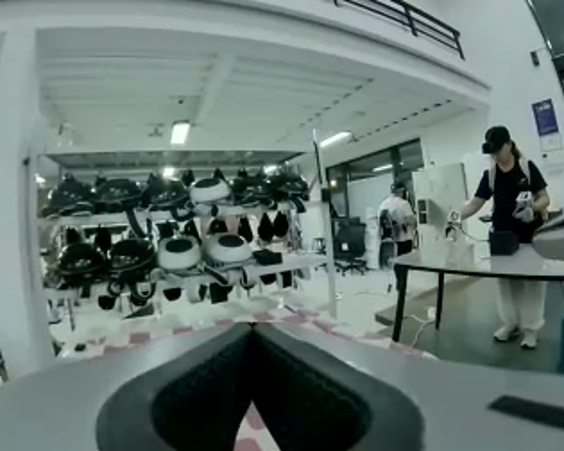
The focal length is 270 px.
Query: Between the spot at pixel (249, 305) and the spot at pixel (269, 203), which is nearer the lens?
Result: The spot at pixel (269, 203)
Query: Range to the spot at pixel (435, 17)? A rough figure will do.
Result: 3.4 meters
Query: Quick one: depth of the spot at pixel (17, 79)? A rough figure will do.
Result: 1.0 meters
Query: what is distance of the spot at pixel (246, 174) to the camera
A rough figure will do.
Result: 2.4 meters
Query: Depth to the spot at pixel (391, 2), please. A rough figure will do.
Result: 2.8 meters
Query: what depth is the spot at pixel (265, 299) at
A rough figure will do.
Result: 2.3 meters
